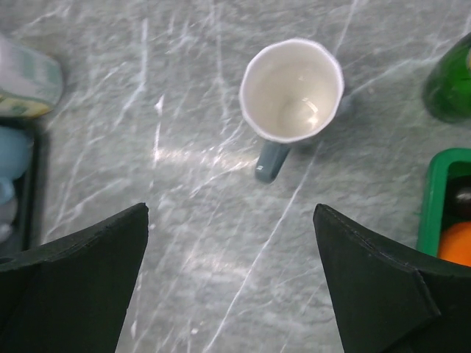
Q1. Should I advise someone starting from the handle at 274,154 to search to the right in the image for the blue mug at 15,143?
A: no B: yes
A1. A

Q2. In a mirror-image copy of this picture, where would the handle at 274,154 be relative to the blue mug at 15,143: left or right?
A: right B: left
A2. B

Q3. To tow the black tray at 18,242 toward the nearer side edge of the picture, do you pull it left?
A: yes B: no
A3. A

Q4. Suppose a toy car drives from the black tray at 18,242 straight to the photo's left side. Does it have to cross the middle of the photo?
A: no B: yes
A4. A

Q5. If the two objects were actually the same size, which would look bigger in the image, the blue mug at 15,143 or the handle at 274,154?
A: the handle B: the blue mug
A5. A

Q6. Which direction should the handle at 274,154 be pushed, toward the camera or away from the camera, so it ends up the same distance from the lens as the blue mug at 15,143?
A: toward the camera B: away from the camera
A6. B

